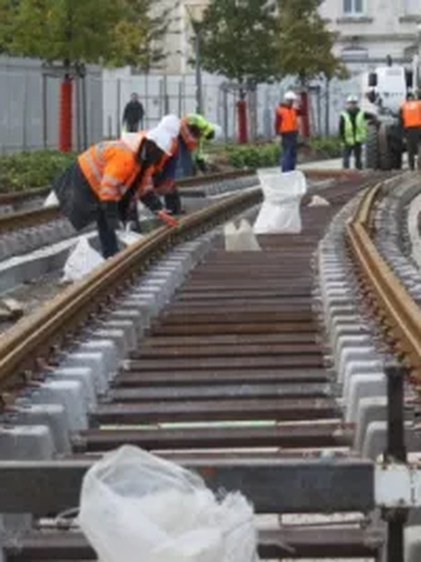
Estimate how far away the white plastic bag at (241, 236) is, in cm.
1560.9
